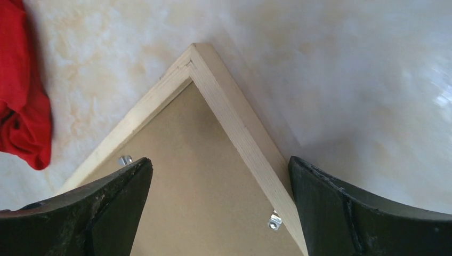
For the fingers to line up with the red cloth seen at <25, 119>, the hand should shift 9.1 inches left.
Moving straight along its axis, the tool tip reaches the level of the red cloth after 4.0 inches.
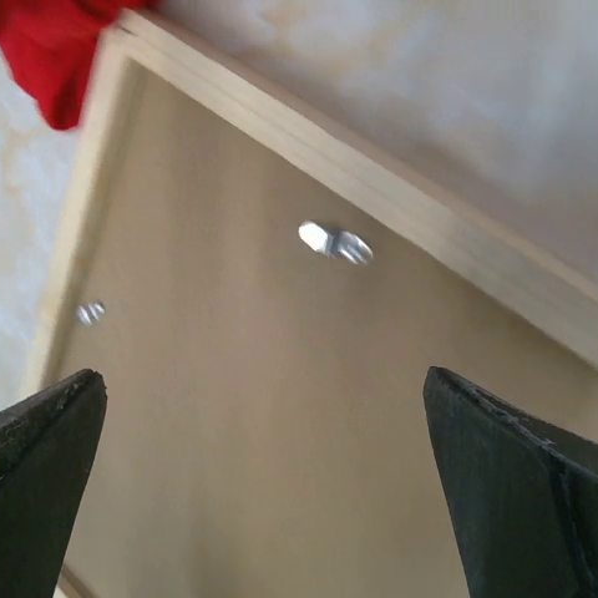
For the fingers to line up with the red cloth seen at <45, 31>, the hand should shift 3.2 inches left.
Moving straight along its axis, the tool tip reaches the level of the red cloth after 4.8 inches.
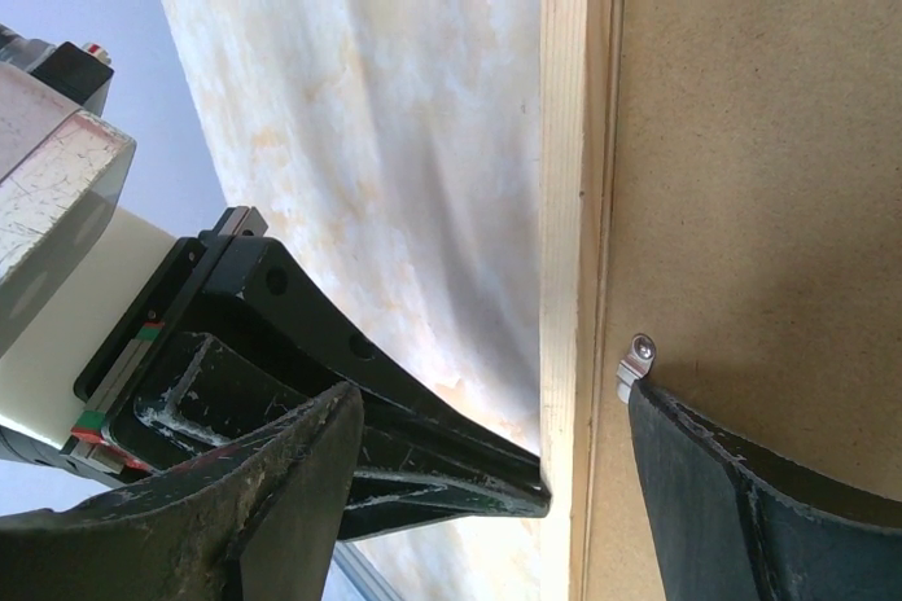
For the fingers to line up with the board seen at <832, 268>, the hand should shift 2.5 inches right.
